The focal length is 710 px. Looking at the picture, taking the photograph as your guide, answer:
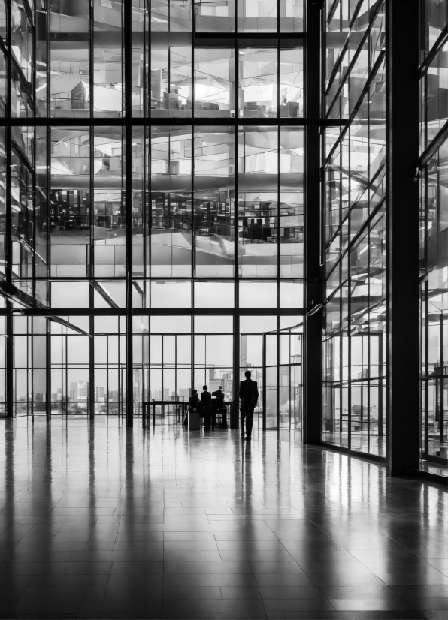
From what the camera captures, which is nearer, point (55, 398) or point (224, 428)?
point (224, 428)

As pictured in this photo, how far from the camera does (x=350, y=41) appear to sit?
632 inches

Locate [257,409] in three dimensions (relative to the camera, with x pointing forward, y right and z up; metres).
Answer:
(28.81, 1.37, -4.07)

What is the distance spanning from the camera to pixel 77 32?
24.6 meters

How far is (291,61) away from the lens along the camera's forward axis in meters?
23.4

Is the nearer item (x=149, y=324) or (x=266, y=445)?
(x=266, y=445)

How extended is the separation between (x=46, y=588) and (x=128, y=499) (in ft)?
12.2

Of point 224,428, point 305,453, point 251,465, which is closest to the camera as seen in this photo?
point 251,465

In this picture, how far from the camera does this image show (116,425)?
24719 mm

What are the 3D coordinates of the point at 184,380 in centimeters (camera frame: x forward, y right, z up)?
(2762, -155, -275)

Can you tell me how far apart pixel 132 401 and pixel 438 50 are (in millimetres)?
15749

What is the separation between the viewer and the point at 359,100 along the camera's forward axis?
1500 centimetres

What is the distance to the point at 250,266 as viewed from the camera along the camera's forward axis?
76.8 ft

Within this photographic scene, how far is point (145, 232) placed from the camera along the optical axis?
23531mm

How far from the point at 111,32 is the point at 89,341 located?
11.7 m

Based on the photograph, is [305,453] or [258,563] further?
[305,453]

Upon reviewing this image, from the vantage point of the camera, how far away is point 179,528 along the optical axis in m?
6.73

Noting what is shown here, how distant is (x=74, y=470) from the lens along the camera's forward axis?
1133 cm

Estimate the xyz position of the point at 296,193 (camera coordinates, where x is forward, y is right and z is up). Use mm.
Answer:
(23312, 2398, 3864)

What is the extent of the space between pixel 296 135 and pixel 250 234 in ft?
11.7

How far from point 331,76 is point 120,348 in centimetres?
1447

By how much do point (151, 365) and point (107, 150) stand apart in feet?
27.5

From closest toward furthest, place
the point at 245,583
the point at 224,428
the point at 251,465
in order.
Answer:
the point at 245,583, the point at 251,465, the point at 224,428
